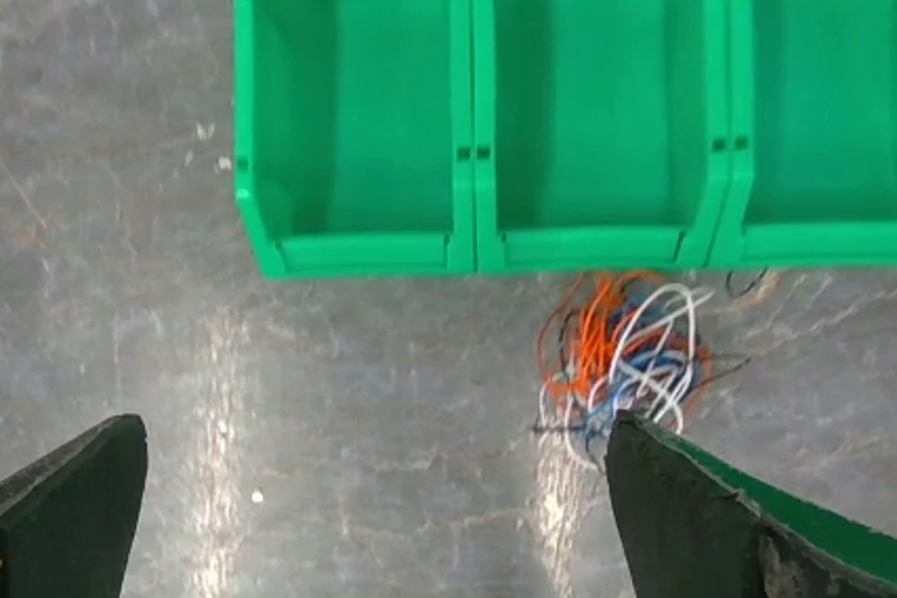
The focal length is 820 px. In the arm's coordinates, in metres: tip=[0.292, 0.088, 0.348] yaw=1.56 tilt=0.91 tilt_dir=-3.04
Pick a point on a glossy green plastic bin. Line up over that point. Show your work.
Glossy green plastic bin: pixel (866, 7)
Going straight down, the gripper lands at: (459, 377)
Gap right in the image ≈ 0.227 m
Gap up in the image ≈ 0.201 m
Image right, in the arm's axes = (cos(yaw), sin(yaw)) = (cos(1.56), sin(1.56)) = (0.011, 1.000)
Image up, in the arm's axes = (-sin(yaw), cos(yaw)) = (-1.000, 0.011)
Move = gap right * image right + gap up * image up = 0.227 * (0.011, 1.000) + 0.201 * (-1.000, 0.011) = (-0.199, 0.229) m
Target = tip + move = (0.292, 0.088) + (-0.199, 0.229) = (0.093, 0.317) m
Length of the move = sqrt((-0.199)^2 + 0.229^2) = 0.303 m
Lined up to begin with (within 0.02 m)? 0.303 >= 0.02, so no
